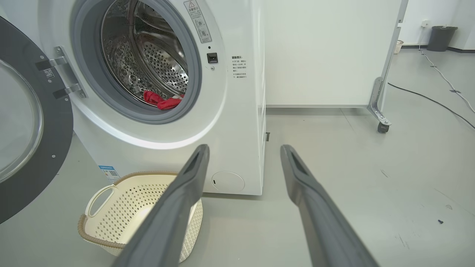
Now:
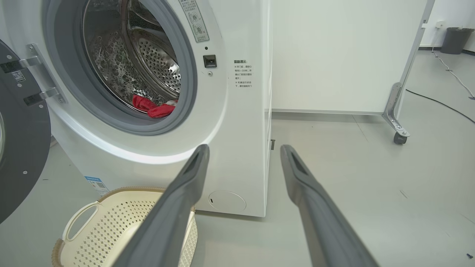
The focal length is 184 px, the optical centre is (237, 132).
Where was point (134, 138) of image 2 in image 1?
[146, 127]
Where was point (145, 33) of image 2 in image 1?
[149, 37]
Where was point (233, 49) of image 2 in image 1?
[231, 47]
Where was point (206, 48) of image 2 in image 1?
[209, 47]
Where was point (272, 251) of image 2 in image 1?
[268, 223]
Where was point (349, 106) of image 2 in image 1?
[337, 101]
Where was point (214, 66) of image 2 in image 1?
[216, 61]
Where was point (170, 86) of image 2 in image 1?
[172, 85]
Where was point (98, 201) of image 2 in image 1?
[114, 184]
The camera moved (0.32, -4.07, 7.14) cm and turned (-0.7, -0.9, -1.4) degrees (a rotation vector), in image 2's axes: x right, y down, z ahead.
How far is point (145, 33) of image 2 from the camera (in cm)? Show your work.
Match in image 1: (149, 37)
Lens distortion: small
Without the rotation = (149, 37) rotated by (0.7, 0.9, 1.4) degrees = (154, 33)
Parallax in x = 154 − 145 = 9 px, too small to triangulate
Depth by eye ≈ 62.7 cm
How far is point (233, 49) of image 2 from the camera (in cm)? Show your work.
Match in image 1: (231, 47)
Lens distortion: small
Without the rotation = (231, 47) rotated by (0.7, 0.9, 1.4) degrees = (236, 44)
Parallax in y = 44 − 49 = -5 px, too small to triangulate
Depth by eye ≈ 26.9 cm
